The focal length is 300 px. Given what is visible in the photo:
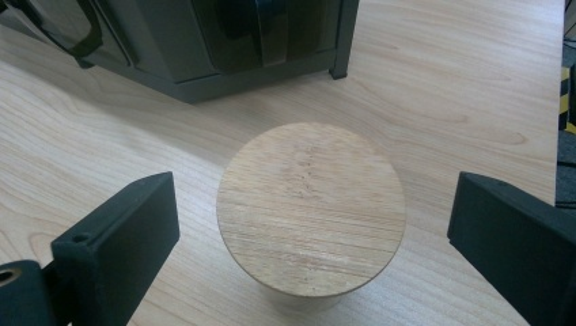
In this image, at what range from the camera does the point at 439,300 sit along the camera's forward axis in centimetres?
15.7

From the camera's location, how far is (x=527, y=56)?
10.01 inches

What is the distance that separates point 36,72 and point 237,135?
0.646 feet

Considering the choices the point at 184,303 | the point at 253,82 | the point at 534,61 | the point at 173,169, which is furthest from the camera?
the point at 534,61

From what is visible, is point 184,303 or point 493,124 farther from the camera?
point 493,124

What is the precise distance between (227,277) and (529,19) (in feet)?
1.163

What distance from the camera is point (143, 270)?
2.92 inches

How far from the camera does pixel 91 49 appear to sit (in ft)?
0.670

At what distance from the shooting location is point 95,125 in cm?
22.4

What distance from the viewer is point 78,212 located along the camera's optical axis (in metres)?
0.187

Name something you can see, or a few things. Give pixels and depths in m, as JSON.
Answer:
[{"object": "round wooden lid", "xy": [311, 207], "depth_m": 0.098}]

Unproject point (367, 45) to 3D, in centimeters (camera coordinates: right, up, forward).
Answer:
(7.3, 10.7, 26.5)

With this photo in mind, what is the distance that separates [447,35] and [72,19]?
301mm

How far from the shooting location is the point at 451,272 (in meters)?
0.164

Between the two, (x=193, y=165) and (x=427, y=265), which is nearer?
(x=427, y=265)

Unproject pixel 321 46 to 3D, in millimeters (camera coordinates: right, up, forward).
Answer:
(25, 84, 211)

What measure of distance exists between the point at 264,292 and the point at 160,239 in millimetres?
94

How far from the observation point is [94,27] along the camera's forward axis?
0.191 meters
